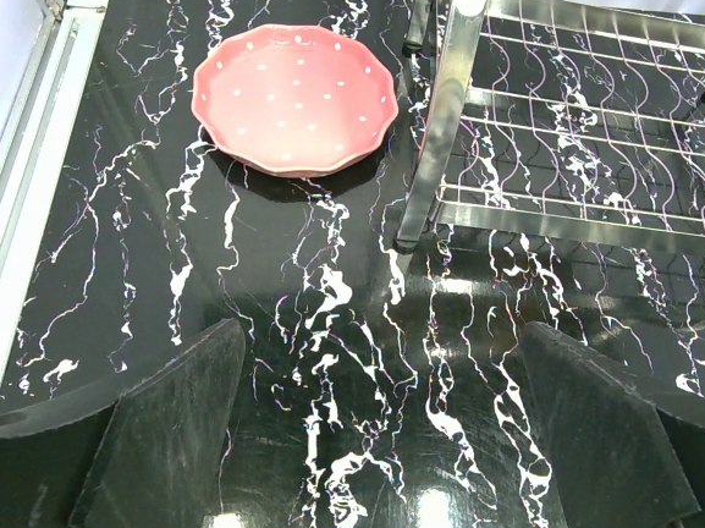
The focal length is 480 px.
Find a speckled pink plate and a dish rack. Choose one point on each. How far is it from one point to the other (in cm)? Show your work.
Speckled pink plate: at (297, 102), depth ≈ 47.3 cm
Dish rack: at (623, 127), depth ≈ 53.7 cm
Gap in the image plane ≈ 35.8 cm
Depth gap = 53.7 − 47.3 = 6.4 cm
Total distance = √(gap in the image plane² + depth gap²) = √(35.8² + 6.4²) = 36.4 cm
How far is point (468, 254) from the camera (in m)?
0.435
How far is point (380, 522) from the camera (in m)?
0.329
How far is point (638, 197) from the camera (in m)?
0.494
